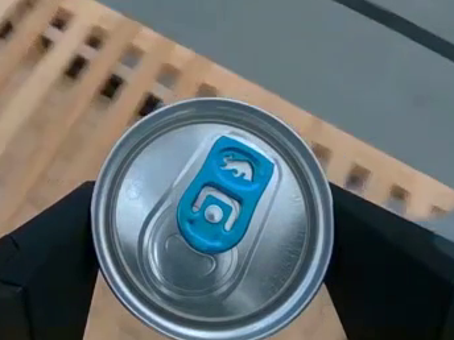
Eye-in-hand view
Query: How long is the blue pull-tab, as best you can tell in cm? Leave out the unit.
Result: 2.5
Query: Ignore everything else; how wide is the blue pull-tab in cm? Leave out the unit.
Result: 1.5
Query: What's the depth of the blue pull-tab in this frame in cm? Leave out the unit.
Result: 9.1
